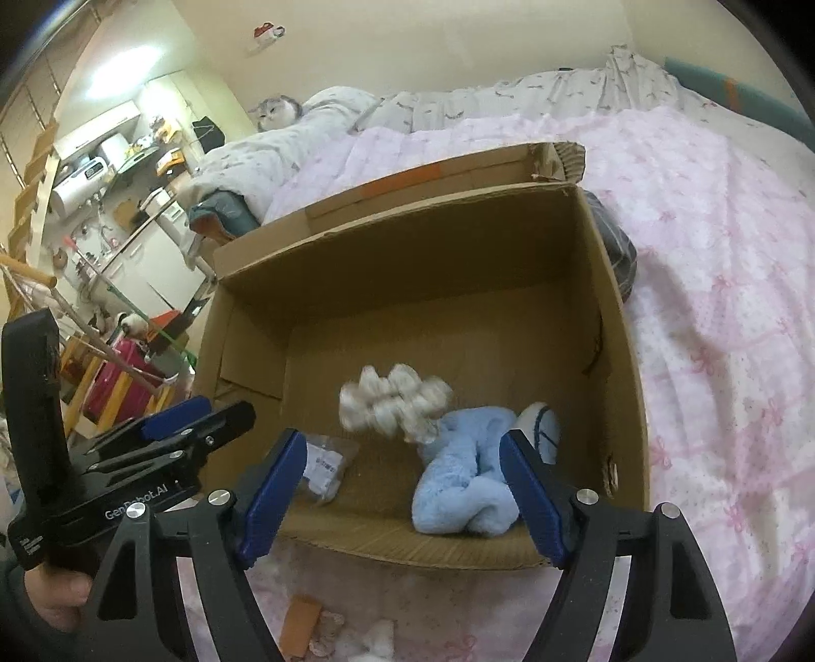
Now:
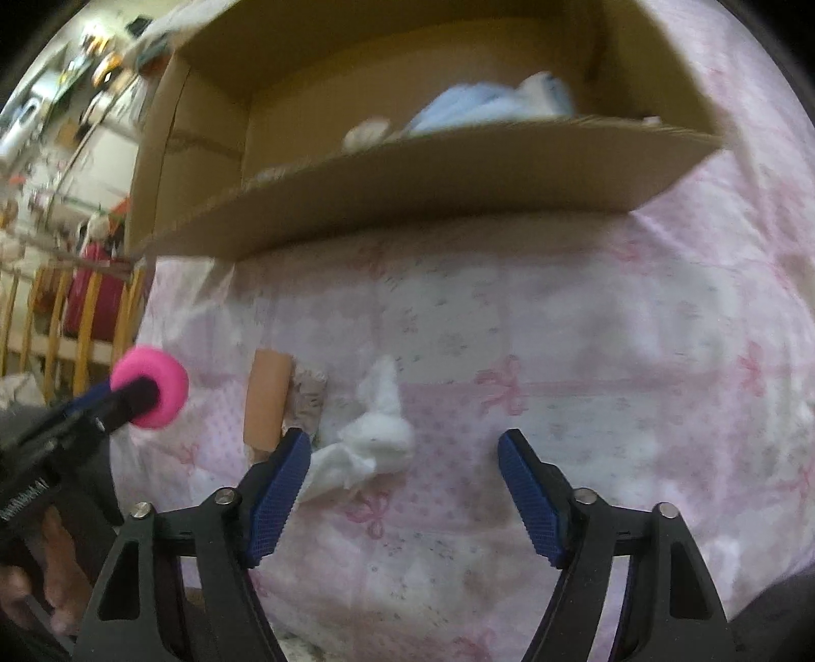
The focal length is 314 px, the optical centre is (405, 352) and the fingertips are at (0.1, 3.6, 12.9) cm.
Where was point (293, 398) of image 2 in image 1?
[318, 630]
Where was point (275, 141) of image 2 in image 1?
[310, 389]
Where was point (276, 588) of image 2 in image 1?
out of view
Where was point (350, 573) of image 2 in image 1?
out of view
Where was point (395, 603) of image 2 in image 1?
out of view
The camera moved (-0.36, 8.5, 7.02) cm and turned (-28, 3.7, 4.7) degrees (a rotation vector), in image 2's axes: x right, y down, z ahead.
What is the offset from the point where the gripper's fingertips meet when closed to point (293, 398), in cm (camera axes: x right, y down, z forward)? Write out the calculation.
Match in image 1: (318, 630)
Lens distortion: too large to triangulate
Depth ≈ 15.0 cm
Right of the camera ≈ -5.7 cm
Down from the camera ≈ 2.3 cm
Offset = (right, down, depth) − fingertips = (-5.7, 2.3, 15.0) − (0.1, 3.6, 12.9) = (-5.8, -1.3, 2.1) cm
Between the fingers? no
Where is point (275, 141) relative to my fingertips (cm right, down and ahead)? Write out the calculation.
Match in image 1: (310, 389)
Lens distortion: too large to triangulate
Depth ≈ 19.4 cm
Right of the camera ≈ -10.5 cm
Down from the camera ≈ -17.0 cm
Offset = (right, down, depth) − fingertips = (-10.5, -17.0, 19.4) − (0.1, 3.6, 12.9) = (-10.6, -20.6, 6.5) cm
Between the fingers? no
